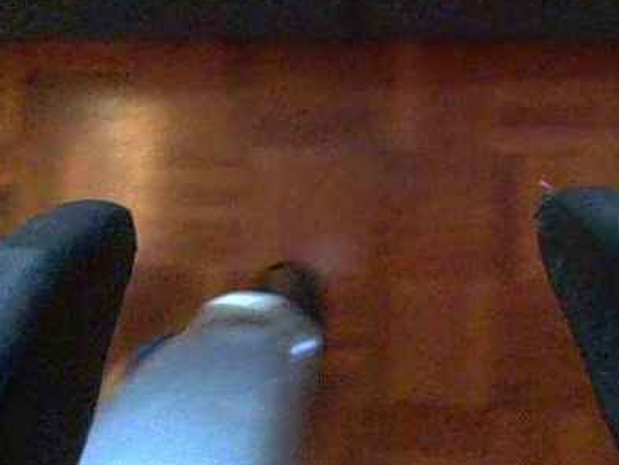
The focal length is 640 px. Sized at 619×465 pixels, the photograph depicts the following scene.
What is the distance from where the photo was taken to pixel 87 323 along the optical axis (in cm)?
8.7

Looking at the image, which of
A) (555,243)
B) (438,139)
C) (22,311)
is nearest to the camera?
(22,311)

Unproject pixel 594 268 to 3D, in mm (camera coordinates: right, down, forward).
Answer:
(39, 5, 86)

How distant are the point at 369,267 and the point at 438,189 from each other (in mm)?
106

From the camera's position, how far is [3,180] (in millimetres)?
697

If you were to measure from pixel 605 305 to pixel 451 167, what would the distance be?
1.866 feet

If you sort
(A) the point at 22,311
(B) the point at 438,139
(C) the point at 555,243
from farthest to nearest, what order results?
1. (B) the point at 438,139
2. (C) the point at 555,243
3. (A) the point at 22,311

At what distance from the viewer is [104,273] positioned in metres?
0.093

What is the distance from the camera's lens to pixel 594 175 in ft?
2.057

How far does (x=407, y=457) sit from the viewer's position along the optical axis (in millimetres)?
674

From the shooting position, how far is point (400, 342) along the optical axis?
2.178 ft

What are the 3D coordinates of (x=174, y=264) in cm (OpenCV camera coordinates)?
(-14.2, 3.2, 68.4)

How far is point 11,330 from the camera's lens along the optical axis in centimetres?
6.7

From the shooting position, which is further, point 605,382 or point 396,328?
point 396,328

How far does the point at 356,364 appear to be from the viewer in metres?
0.671

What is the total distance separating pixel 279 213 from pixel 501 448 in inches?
13.03

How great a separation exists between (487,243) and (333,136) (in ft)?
0.629

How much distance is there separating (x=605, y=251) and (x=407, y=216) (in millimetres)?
569

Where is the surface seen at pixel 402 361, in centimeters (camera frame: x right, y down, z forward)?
(9.6, 13.2, 66.5)

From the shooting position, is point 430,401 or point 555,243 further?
point 430,401

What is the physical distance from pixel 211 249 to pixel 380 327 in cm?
19.3

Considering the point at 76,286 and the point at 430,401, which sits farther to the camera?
the point at 430,401

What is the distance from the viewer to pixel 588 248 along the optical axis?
0.088 metres
